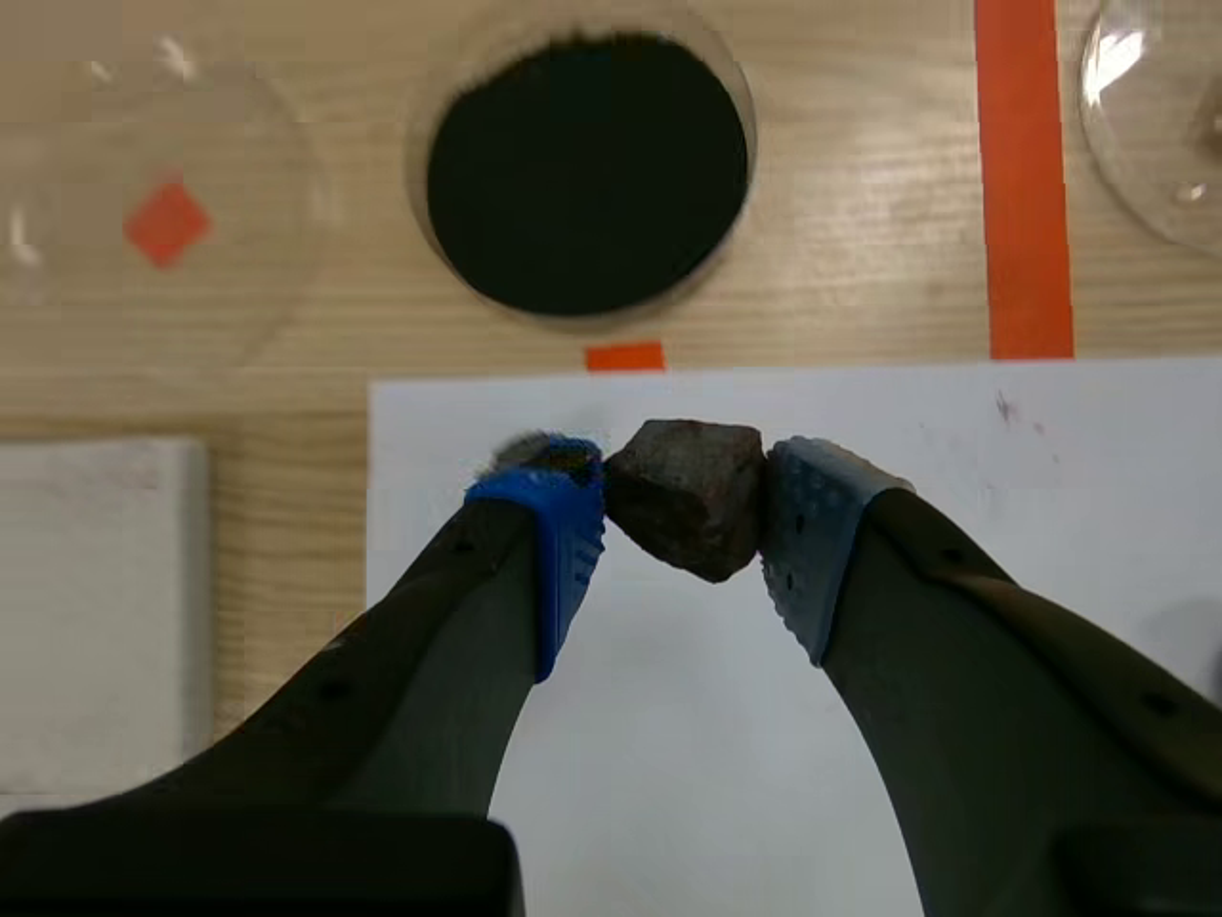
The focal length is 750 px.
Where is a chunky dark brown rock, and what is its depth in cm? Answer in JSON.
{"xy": [684, 482], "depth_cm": 12.1}
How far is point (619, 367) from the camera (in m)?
0.192
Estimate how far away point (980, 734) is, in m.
0.081
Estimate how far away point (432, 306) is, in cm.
19.7
